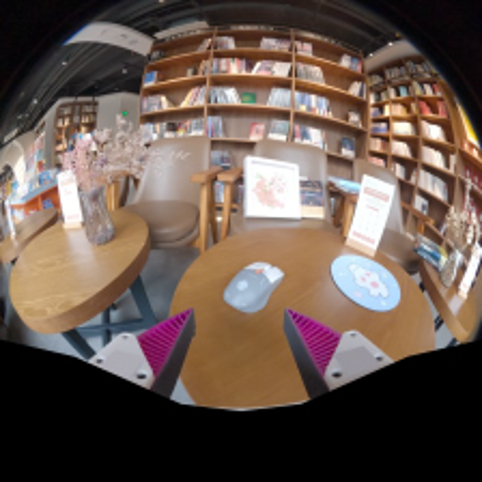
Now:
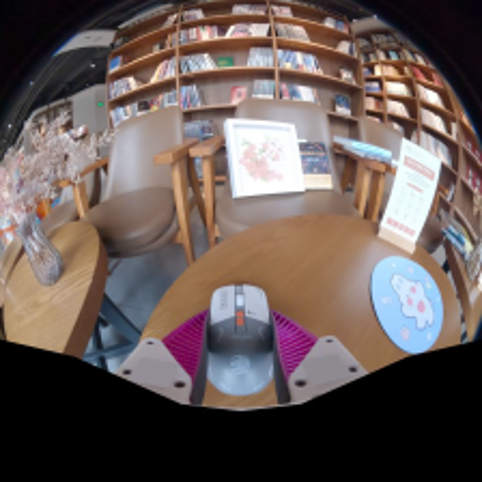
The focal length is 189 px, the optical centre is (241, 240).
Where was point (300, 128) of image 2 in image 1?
[303, 167]
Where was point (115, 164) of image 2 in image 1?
[147, 175]
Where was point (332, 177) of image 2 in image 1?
[324, 209]
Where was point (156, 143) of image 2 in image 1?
[186, 164]
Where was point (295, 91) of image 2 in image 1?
[306, 132]
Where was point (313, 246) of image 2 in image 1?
[295, 243]
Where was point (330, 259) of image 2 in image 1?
[305, 250]
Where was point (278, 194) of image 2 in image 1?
[279, 218]
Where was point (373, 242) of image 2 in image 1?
[340, 246]
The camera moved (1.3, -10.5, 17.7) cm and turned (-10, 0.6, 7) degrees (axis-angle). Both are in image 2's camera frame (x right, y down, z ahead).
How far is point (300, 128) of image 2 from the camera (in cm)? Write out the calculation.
Match in image 1: (303, 167)
Lens distortion: too large to triangulate
Depth by eye ≈ 72.3 cm
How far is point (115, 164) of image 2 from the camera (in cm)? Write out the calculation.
Match in image 1: (147, 175)
Lens distortion: too large to triangulate
Depth by eye ≈ 77.6 cm
